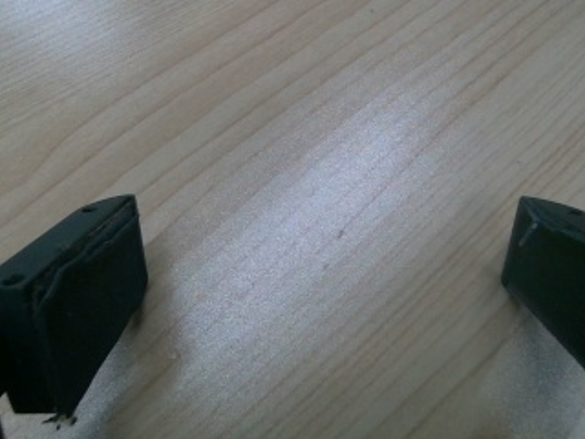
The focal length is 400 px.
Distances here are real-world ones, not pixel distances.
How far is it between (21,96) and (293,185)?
8.9cm

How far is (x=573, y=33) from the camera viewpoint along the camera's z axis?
0.134 m

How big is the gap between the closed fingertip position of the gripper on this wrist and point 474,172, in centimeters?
4.3

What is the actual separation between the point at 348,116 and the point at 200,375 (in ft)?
0.270

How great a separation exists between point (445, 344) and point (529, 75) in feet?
0.303

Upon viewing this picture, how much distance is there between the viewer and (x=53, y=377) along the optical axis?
2.40 inches

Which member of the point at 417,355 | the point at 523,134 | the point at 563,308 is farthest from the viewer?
the point at 523,134

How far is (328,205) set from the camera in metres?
0.108

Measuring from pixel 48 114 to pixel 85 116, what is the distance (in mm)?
11

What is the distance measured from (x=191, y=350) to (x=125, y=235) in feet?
0.104

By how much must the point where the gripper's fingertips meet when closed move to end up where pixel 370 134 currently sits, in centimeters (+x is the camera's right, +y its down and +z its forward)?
(1.1, -2.7, 0.6)

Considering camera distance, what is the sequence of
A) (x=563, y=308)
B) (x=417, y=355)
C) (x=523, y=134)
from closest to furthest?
1. (x=563, y=308)
2. (x=417, y=355)
3. (x=523, y=134)

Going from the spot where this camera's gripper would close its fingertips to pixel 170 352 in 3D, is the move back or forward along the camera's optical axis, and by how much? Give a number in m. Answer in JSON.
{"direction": "back", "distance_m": 0.018}

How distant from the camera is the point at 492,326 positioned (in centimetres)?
9.5

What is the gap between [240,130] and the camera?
118mm

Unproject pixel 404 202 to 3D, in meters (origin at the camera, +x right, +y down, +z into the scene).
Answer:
(0.031, -0.005, 0.108)

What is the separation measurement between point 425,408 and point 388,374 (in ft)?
0.035

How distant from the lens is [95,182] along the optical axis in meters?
0.111

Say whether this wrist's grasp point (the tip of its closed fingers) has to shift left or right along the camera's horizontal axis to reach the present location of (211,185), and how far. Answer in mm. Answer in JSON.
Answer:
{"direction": "left", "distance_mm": 34}

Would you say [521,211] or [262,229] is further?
[262,229]

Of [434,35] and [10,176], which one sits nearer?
[10,176]

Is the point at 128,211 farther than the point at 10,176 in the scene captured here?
No

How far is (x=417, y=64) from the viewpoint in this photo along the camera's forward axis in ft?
0.420

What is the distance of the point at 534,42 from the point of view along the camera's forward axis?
0.433 ft

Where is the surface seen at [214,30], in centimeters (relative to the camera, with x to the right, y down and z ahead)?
(-2.6, -6.4, 13.4)

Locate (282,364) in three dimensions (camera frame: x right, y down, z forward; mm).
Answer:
(-2, 34, 92)

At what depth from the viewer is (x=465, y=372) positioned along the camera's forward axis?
0.091 meters
